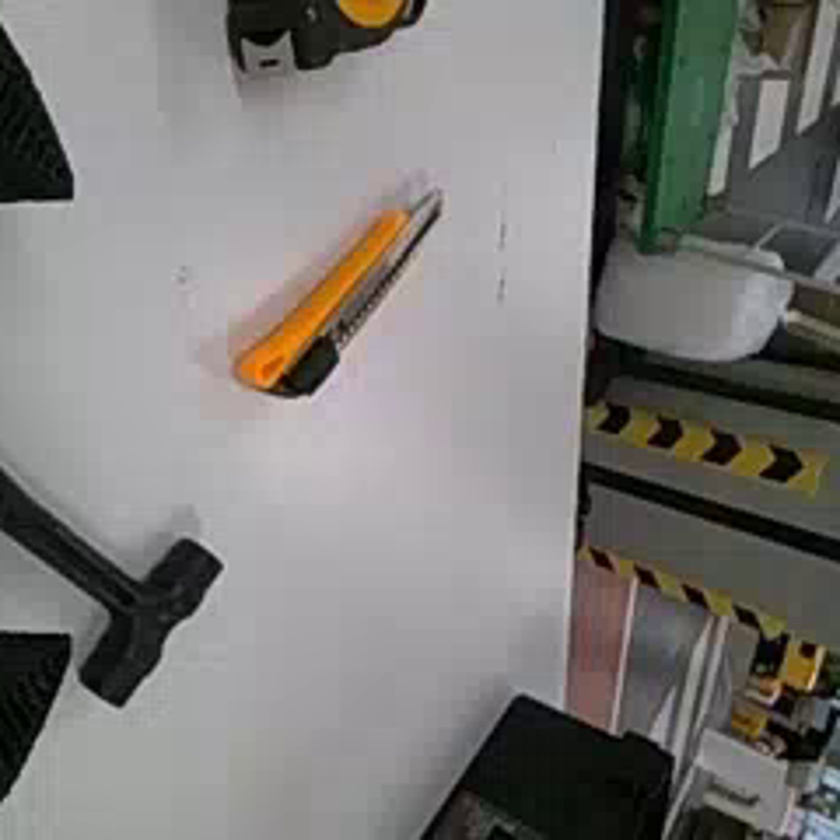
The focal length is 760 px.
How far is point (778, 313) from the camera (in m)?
2.324
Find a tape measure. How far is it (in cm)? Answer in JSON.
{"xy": [288, 33], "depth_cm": 26.2}
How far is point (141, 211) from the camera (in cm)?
27.4
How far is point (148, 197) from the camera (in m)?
0.274
